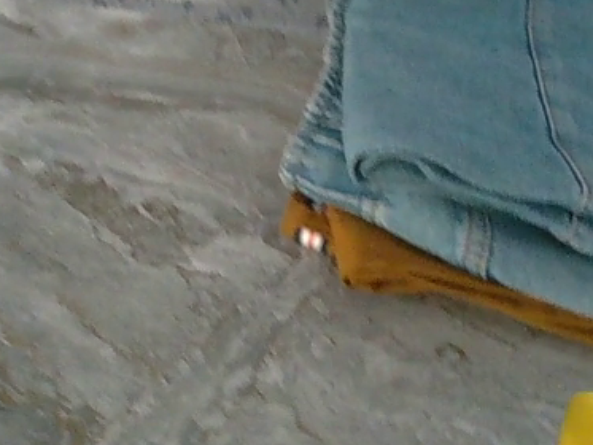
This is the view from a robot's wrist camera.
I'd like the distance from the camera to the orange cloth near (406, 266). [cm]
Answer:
29.8 cm
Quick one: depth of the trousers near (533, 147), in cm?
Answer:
30.1 cm
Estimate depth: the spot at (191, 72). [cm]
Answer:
44.8 cm
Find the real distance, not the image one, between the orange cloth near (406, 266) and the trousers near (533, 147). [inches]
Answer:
3.3 in
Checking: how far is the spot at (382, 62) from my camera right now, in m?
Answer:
0.327 m
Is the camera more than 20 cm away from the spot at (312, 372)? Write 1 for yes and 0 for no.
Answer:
1
